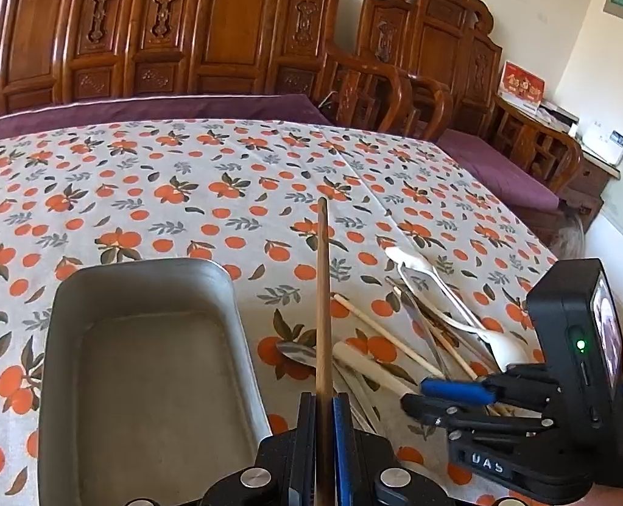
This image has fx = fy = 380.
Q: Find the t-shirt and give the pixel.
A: Not in frame.
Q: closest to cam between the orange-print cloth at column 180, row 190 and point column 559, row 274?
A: Point column 559, row 274.
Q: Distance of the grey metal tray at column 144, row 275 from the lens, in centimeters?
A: About 24.7 cm.
